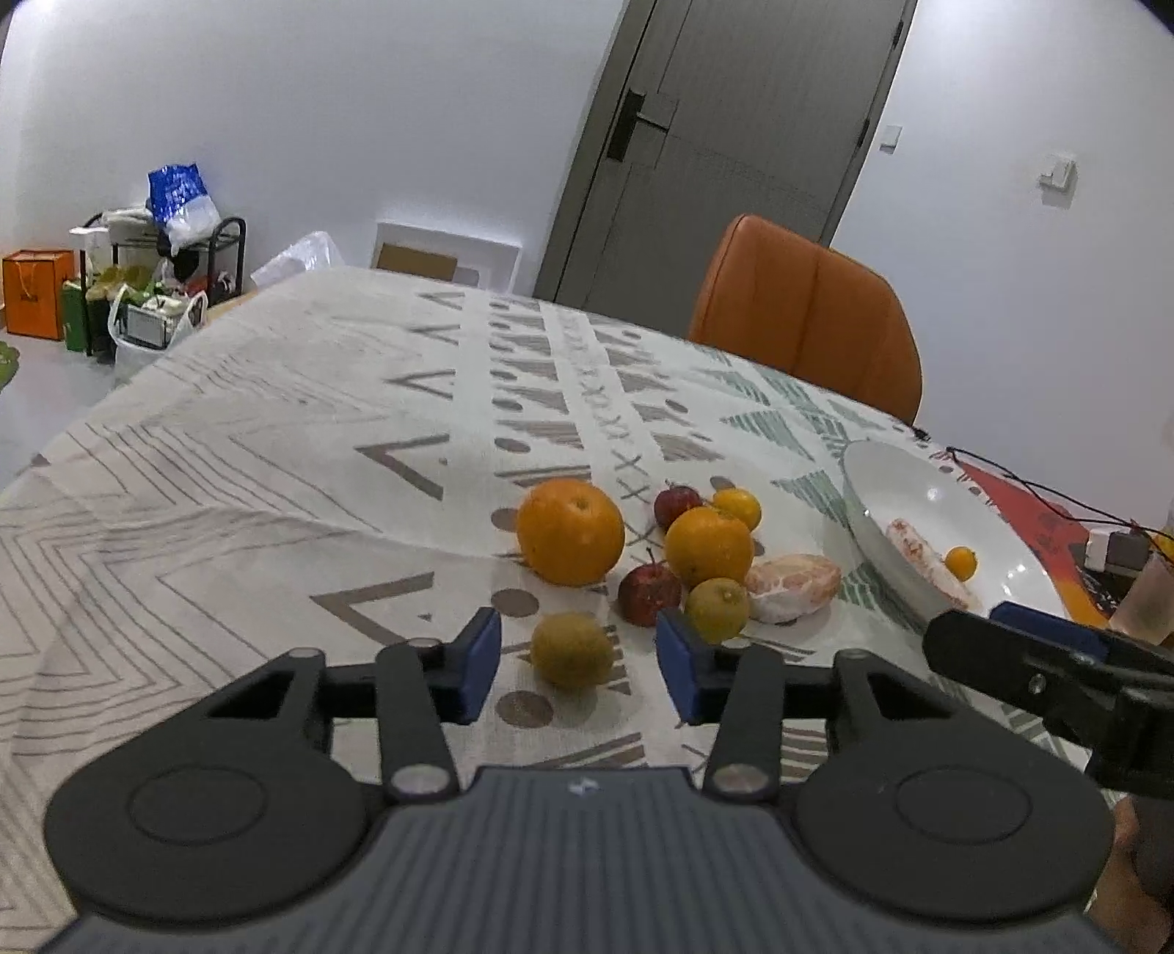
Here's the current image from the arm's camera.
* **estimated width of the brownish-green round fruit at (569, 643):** 2.7 centimetres
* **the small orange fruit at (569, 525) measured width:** 4.1 centimetres
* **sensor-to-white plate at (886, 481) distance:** 35.3 centimetres
